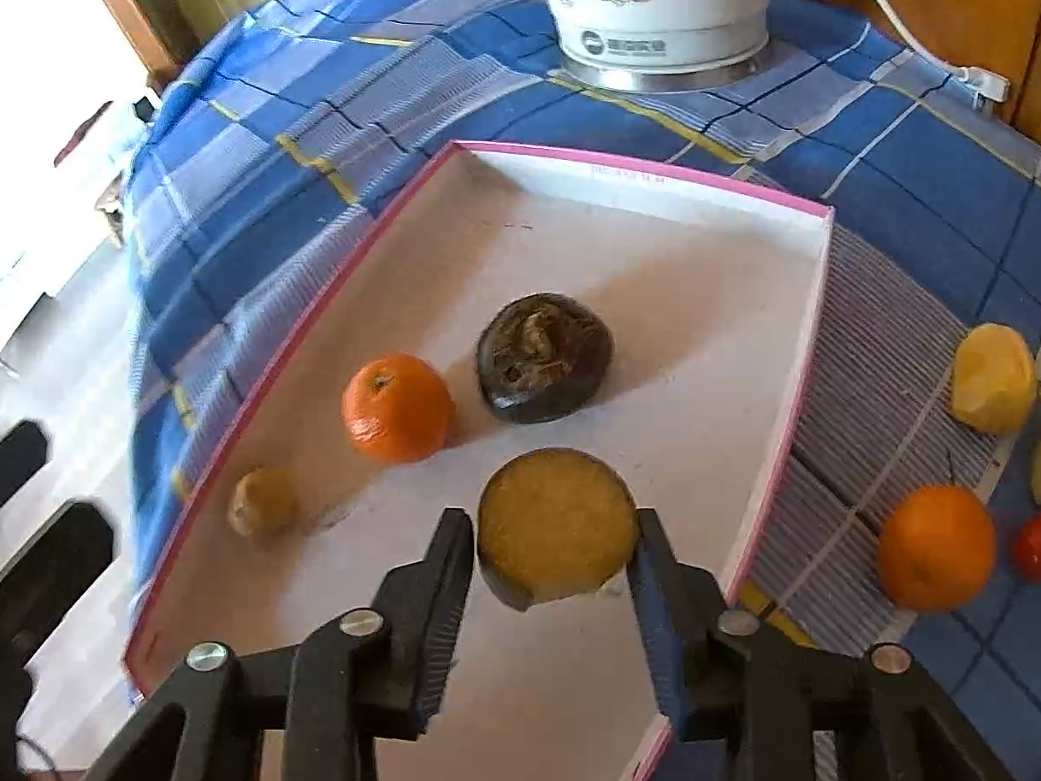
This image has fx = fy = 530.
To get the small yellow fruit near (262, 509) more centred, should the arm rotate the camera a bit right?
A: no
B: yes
A: no

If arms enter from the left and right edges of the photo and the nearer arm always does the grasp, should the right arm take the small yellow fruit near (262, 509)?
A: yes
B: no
B: no

